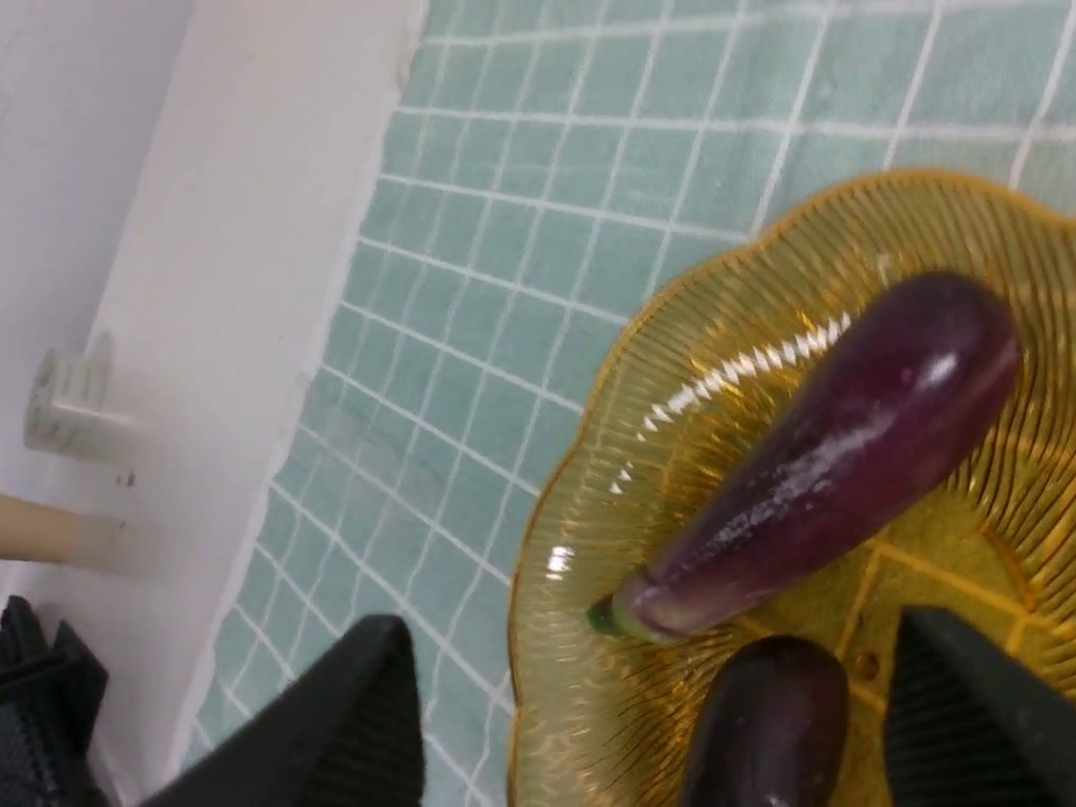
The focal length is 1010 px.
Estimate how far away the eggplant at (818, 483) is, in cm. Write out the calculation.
Physical span ≈ 3.8 cm
Opposite edges: (766, 435), (873, 533)
Span in the image = √((873 - 766)² + (533 - 435)²) = 145 px
Distance from the camera = focal length · physical span / span in the image = 1010 · 3.8 / 145 = 26.5 cm
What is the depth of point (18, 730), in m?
0.809
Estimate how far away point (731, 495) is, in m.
0.286
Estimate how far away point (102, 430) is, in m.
0.971
